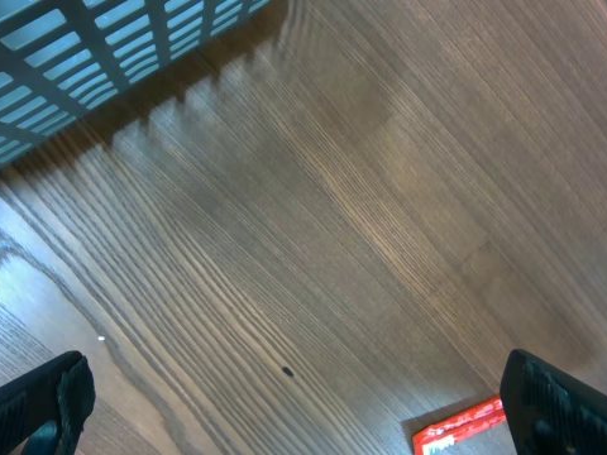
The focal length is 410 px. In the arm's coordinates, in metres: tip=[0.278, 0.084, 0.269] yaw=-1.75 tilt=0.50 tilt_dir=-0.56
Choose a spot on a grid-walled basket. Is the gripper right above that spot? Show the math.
Grid-walled basket: pixel (9, 65)
Going straight down, the gripper lands at: (233, 266)
Offset right in the image ≈ -0.108 m
Offset up in the image ≈ 0.106 m
Image right, in the arm's axes = (cos(yaw), sin(yaw)) = (cos(-1.75), sin(-1.75)) = (-0.178, -0.984)
Image up, in the arm's axes = (-sin(yaw), cos(yaw)) = (0.984, -0.178)
Move = offset right × image right + offset up × image up = -0.108 × (-0.178, -0.984) + 0.106 × (0.984, -0.178) = (0.124, 0.087) m
Target = tip + move = (0.278, 0.084) + (0.124, 0.087) = (0.402, 0.171) m
Distance to move = √(0.124² + 0.087²) = 0.151 m
Lined up (within 0.02 m)? 0.151 ≥ 0.02, so no
